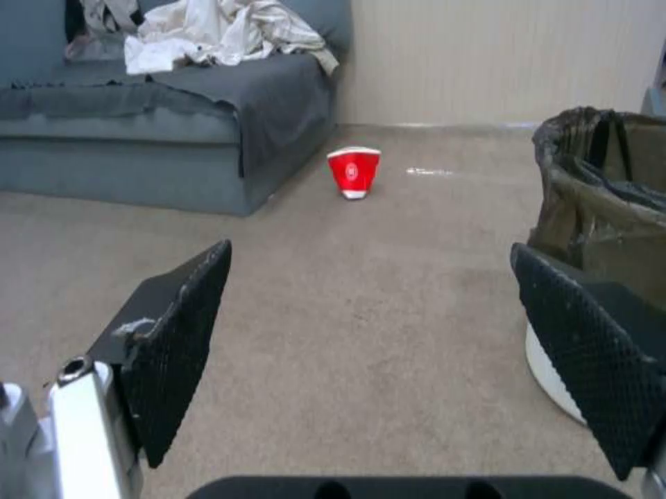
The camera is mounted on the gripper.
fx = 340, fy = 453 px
In camera coordinates, pixel column 89, row 45 has a depth of 1492 millimetres.
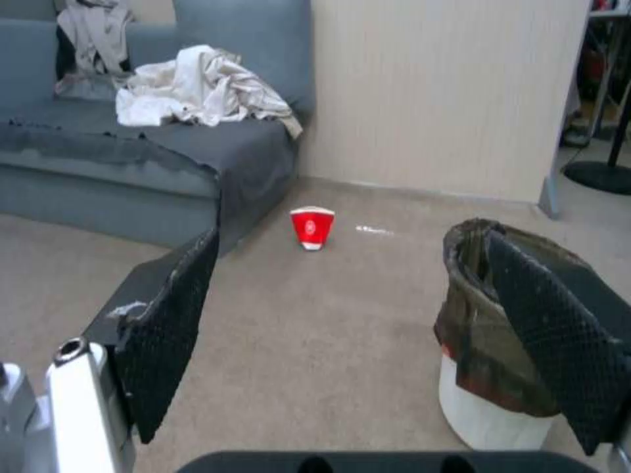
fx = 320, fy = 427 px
In camera coordinates, pixel column 366, row 33 has a depth of 1408 millimetres.
